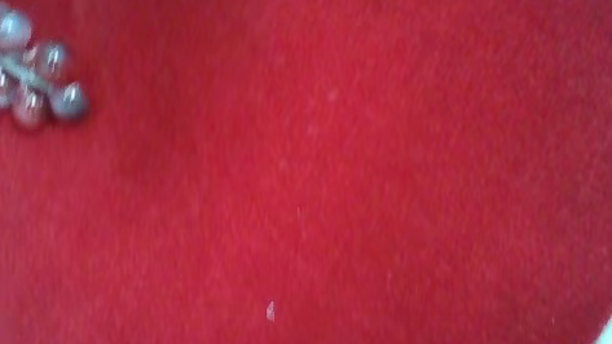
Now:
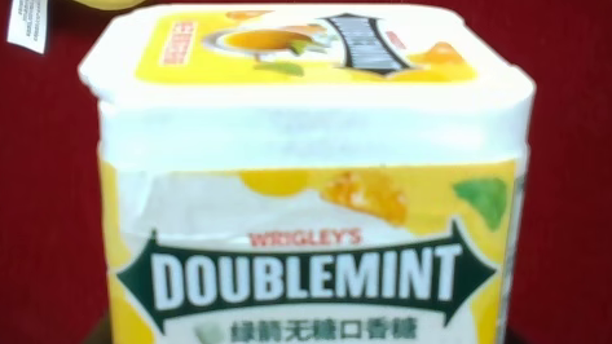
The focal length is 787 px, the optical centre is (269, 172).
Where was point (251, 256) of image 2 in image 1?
out of view
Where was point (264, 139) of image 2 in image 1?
out of view
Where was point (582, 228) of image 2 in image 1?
out of view
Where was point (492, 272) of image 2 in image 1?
moved
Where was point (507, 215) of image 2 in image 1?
out of view
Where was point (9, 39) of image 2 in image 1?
out of view
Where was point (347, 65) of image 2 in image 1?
out of view
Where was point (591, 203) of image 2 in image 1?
out of view
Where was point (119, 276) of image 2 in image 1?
moved
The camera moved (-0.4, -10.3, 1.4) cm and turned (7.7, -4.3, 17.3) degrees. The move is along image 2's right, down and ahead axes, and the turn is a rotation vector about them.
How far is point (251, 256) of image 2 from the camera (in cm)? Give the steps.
Same point in image 1: out of view, so can't triangulate
Estimated depth ≈ 7.4 cm
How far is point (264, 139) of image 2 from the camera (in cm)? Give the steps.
Same point in image 1: out of view, so can't triangulate
Estimated depth ≈ 7.1 cm
